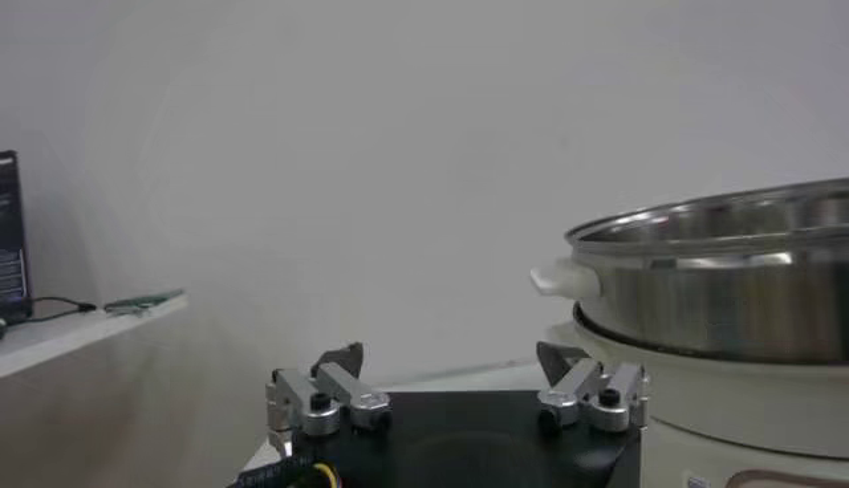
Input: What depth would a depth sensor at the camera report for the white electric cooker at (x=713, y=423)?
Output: 26.6 cm
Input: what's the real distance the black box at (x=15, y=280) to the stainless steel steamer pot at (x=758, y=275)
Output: 88.0 cm
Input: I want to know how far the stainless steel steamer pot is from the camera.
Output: 23.5 cm
